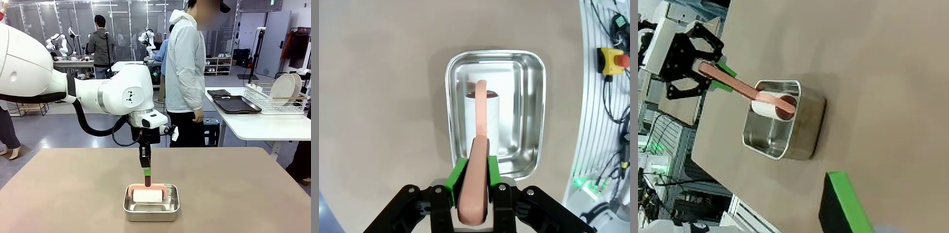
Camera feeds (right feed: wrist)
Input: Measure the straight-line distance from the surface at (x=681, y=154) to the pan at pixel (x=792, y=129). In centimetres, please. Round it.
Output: 160 cm.
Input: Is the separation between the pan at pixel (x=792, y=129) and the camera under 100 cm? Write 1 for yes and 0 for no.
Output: 1
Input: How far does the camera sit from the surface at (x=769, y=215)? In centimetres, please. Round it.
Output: 71 cm.
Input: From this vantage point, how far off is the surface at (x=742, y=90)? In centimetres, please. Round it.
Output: 65 cm.
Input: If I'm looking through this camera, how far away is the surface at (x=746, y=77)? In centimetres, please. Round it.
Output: 96 cm.
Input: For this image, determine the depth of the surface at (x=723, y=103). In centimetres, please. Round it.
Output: 106 cm.
